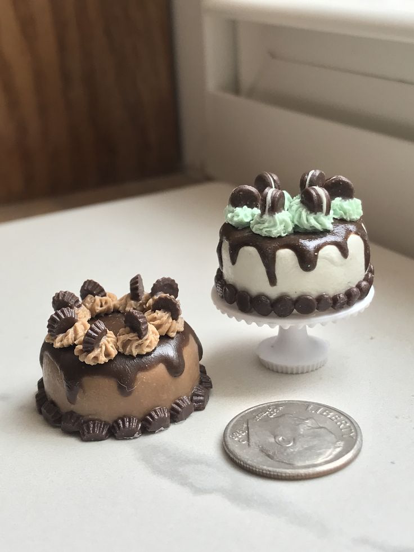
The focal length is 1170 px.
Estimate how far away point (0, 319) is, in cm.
19.9
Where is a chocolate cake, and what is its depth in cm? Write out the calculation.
Location: (120, 362)
Edges: (37, 382), (199, 346)
Span in pixels = sqrt((199 - 37)**2 + (382 - 346)**2) = 166 px
True span ~ 2.3 cm
Depth = focal length * true span / span in pixels = 1170 * 2.3 / 166 = 16.2 cm
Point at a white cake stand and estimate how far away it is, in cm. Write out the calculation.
Location: (292, 335)
Edges: (217, 308), (364, 309)
Span in pixels = sqrt((364 - 217)**2 + (309 - 308)**2) = 147 px
True span ~ 2.2 cm
Depth = focal length * true span / span in pixels = 1170 * 2.2 / 147 = 17.5 cm
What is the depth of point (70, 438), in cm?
16.2
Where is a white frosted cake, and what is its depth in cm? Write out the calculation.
Location: (293, 247)
Edges: (218, 258), (367, 236)
Span in pixels = sqrt((367 - 218)**2 + (258 - 236)**2) = 151 px
True span ~ 2.1 cm
Depth = focal length * true span / span in pixels = 1170 * 2.1 / 151 = 16.3 cm
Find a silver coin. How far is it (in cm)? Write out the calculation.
Location: (292, 440)
Edges: (223, 440), (361, 440)
Span in pixels = 361 - 223 = 138 px
True span ~ 1.8 cm
Depth = focal length * true span / span in pixels = 1170 * 1.8 / 138 = 15.3 cm
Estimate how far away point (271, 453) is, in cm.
15.3
